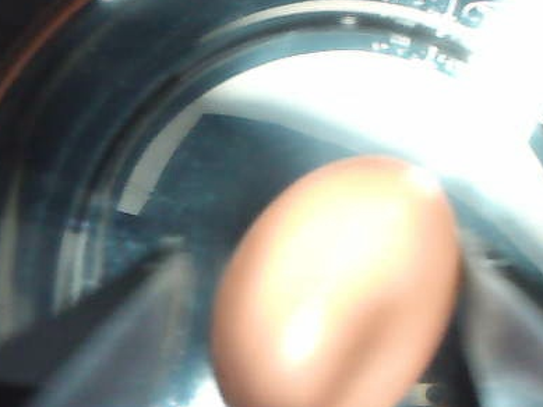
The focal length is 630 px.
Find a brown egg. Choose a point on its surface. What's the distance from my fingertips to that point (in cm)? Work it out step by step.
Where the fingertips would meet: pixel (324, 255), depth ≈ 13.4 cm
Brown egg: pixel (337, 296), depth ≈ 11.1 cm
Ahead = object depth − fingertip depth = 11.1 − 13.4 = -2.3 cm
Right of the fingertips ≈ 0.2 cm
Down from the fingertips ≈ 0.3 cm
Total distance = √(ahead² + right² + down²) = √((-2.3)² + 0.2² + 0.3²) = 2.3 cm
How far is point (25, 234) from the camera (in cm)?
15.7
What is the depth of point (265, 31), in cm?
17.5
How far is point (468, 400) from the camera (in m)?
0.15
